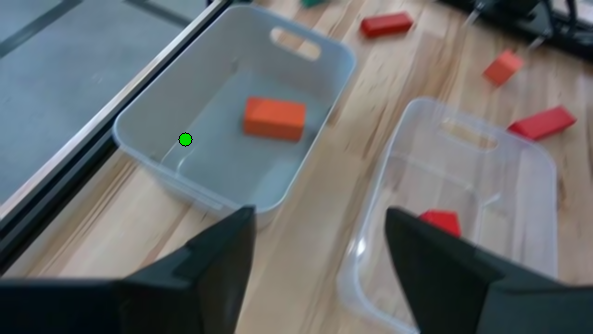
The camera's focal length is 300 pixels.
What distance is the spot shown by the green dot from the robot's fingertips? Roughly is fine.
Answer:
Right now, the spot shown by the green dot is 10 in from the gripper tips.
